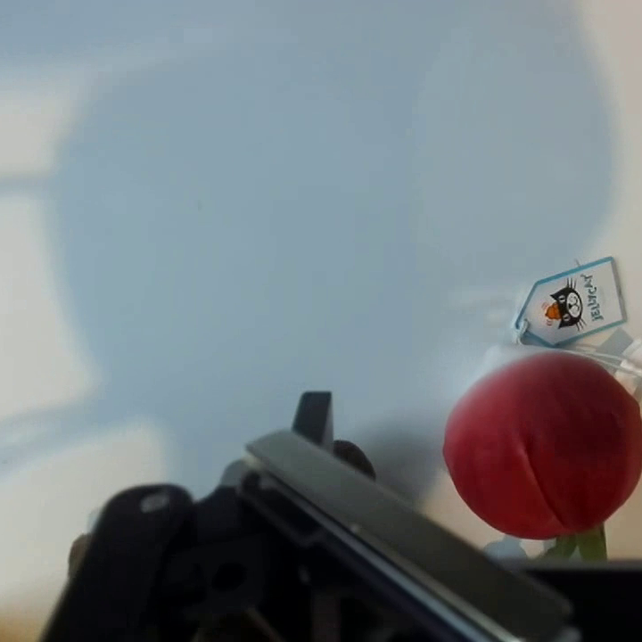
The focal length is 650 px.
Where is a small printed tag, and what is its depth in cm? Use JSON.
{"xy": [575, 306], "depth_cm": 29.3}
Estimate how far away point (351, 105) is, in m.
0.26
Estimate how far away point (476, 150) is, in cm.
27.4
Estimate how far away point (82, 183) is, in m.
0.26
